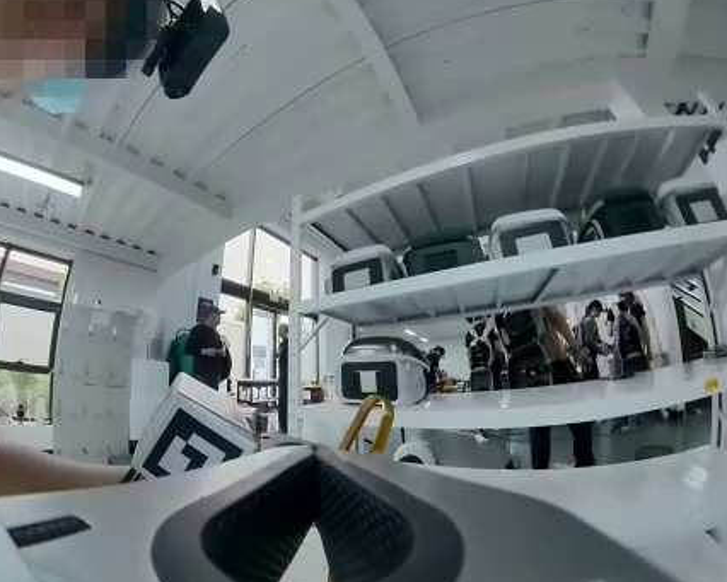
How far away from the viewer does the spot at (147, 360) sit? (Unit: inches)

89.2 inches

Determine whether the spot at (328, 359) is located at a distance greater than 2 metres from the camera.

yes

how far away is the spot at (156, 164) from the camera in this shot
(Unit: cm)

157.4 centimetres

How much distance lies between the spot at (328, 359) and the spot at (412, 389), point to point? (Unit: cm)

437.6 centimetres

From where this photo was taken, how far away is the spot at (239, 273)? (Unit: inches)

157.3 inches

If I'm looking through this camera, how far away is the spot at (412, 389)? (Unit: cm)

84.2 centimetres

